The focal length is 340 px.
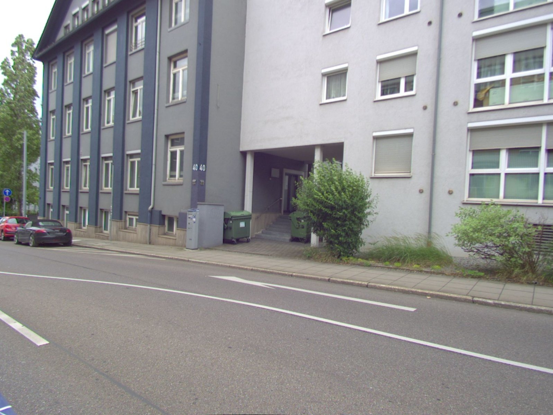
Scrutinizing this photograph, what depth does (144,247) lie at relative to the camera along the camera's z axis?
16031 millimetres

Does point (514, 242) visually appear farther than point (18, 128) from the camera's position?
No

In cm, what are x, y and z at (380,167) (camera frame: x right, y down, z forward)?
(376, -141, 1294)

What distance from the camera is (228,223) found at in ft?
49.8

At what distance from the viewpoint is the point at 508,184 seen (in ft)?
35.2

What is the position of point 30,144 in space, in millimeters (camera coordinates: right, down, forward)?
(-25630, -6344, 34018)

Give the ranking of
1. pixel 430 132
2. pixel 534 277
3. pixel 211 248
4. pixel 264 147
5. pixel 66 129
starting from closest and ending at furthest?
pixel 534 277 < pixel 430 132 < pixel 211 248 < pixel 264 147 < pixel 66 129

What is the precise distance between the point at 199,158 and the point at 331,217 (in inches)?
270

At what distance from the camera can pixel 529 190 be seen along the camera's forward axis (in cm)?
1045

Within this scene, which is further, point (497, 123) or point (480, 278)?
point (497, 123)

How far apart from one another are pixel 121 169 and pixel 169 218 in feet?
15.8

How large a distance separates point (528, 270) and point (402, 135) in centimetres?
577

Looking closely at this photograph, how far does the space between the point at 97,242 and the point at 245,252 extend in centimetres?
1034

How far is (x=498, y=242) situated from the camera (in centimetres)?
875

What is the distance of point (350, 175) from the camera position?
35.8 ft

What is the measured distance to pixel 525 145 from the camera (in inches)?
411

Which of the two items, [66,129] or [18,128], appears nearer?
[66,129]

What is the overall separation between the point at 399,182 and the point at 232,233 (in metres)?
7.03

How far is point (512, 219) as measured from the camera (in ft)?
29.4

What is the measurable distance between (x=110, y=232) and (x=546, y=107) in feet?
63.5

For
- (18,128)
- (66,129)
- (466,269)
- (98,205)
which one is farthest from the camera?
(18,128)

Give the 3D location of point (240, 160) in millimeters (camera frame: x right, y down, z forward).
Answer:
(-1809, -2247, 17001)

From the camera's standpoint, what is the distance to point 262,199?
1848cm
